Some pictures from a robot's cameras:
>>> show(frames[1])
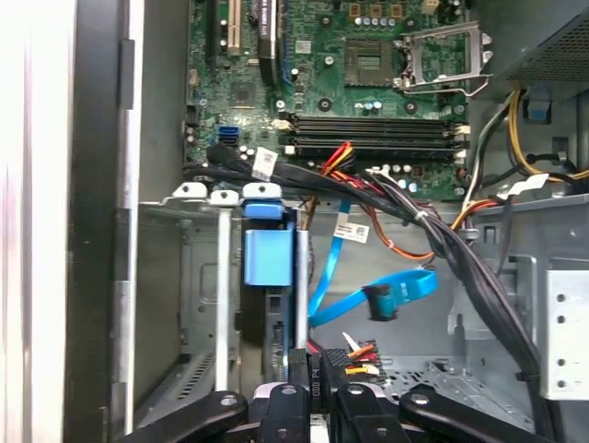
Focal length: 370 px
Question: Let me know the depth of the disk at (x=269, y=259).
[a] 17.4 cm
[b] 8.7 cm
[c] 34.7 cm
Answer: [a] 17.4 cm

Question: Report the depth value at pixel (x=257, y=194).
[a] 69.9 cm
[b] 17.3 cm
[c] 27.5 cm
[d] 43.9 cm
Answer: [b] 17.3 cm

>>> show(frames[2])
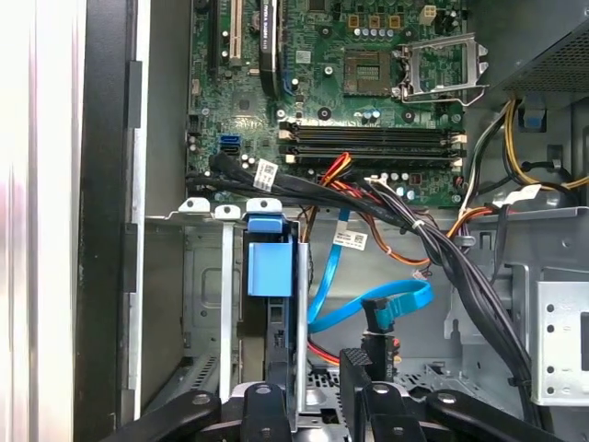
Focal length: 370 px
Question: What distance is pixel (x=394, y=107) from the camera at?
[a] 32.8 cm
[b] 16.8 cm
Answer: [a] 32.8 cm

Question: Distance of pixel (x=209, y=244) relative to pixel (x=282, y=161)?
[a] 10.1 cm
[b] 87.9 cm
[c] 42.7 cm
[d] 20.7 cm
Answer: [a] 10.1 cm

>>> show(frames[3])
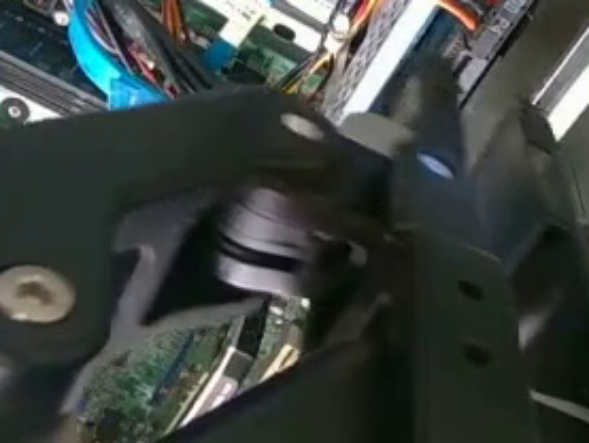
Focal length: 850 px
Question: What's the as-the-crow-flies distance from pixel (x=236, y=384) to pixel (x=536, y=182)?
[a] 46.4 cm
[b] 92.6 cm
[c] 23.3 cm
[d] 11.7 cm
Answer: [c] 23.3 cm

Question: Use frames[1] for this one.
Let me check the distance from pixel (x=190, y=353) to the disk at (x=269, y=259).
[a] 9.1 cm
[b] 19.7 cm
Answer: [b] 19.7 cm

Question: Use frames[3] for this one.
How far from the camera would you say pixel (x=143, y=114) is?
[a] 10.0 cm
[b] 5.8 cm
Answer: [a] 10.0 cm

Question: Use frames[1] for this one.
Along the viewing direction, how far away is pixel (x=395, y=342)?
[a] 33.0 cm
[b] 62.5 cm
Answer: [a] 33.0 cm

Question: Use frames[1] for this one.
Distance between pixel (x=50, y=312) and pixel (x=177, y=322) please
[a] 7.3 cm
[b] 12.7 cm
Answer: [b] 12.7 cm

